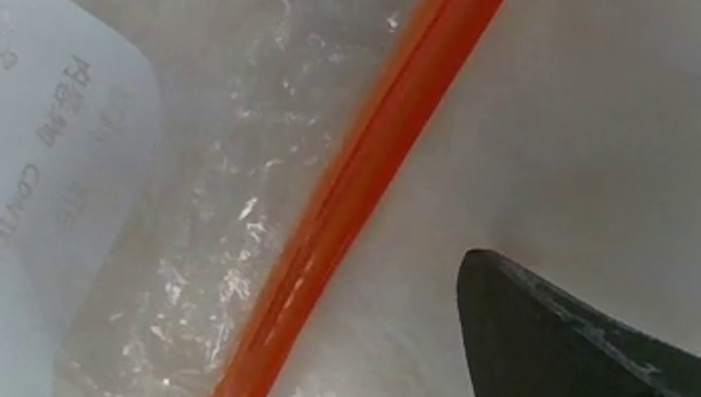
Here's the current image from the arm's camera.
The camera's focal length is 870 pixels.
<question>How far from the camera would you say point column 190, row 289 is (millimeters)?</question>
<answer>184 millimeters</answer>
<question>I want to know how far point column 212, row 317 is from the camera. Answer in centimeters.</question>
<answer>18.4 centimeters</answer>
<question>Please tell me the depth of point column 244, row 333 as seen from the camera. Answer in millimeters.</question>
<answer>183 millimeters</answer>
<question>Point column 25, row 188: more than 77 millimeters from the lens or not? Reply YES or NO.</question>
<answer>YES</answer>
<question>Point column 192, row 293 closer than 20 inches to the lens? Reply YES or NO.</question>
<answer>YES</answer>
